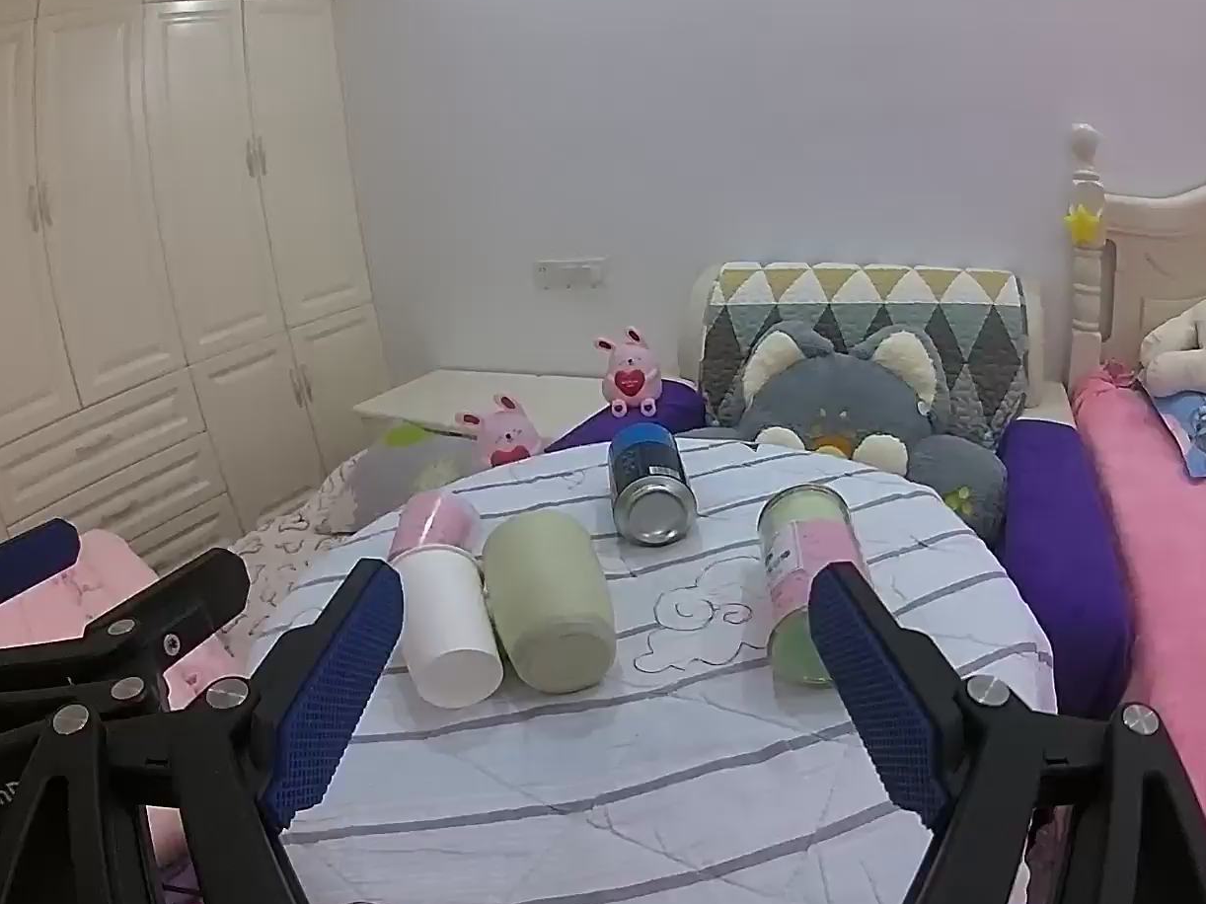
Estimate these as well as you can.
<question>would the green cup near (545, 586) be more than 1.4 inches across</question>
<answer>yes</answer>
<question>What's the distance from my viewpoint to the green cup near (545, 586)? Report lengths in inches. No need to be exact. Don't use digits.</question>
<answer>thirteen inches</answer>
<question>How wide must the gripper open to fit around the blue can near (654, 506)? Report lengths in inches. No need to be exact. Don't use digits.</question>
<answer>two inches</answer>
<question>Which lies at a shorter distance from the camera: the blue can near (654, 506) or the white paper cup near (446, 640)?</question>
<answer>the white paper cup</answer>
